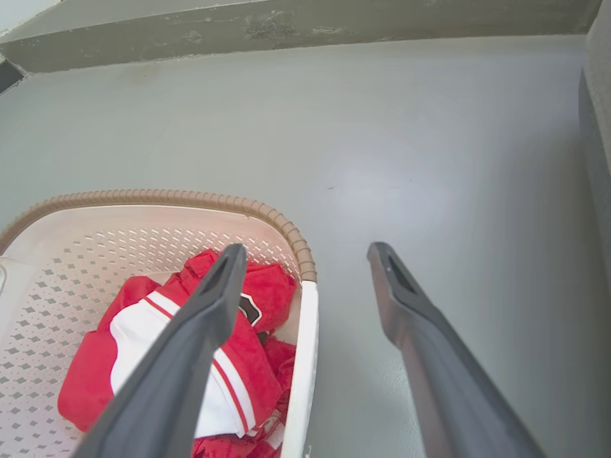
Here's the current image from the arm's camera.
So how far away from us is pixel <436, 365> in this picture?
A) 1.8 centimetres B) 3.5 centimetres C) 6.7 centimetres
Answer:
C
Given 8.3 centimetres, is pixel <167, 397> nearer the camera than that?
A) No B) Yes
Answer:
B
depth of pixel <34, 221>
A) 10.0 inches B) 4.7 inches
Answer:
A
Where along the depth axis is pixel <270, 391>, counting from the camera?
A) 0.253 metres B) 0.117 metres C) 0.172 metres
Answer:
A
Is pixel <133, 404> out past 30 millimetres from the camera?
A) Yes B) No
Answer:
A
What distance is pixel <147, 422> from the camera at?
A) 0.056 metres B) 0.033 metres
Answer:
A
